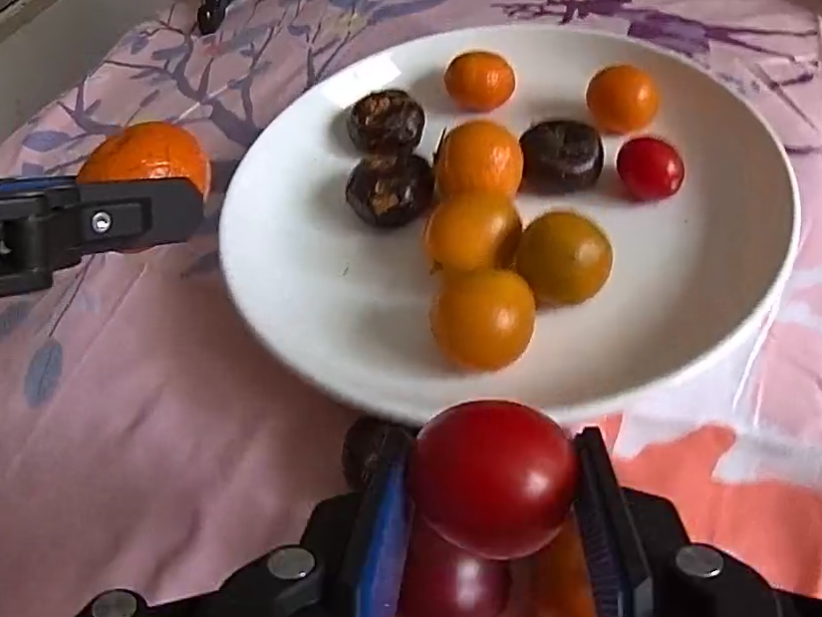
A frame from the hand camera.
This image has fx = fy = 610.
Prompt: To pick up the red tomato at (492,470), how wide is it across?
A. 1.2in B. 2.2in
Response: A.

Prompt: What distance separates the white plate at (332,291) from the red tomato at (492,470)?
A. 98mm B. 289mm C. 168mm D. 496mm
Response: C.

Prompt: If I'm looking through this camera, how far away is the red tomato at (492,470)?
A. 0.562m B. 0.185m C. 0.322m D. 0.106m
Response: D.

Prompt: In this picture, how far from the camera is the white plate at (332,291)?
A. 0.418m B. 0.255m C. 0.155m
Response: B.

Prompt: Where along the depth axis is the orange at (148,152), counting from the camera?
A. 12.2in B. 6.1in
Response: B.

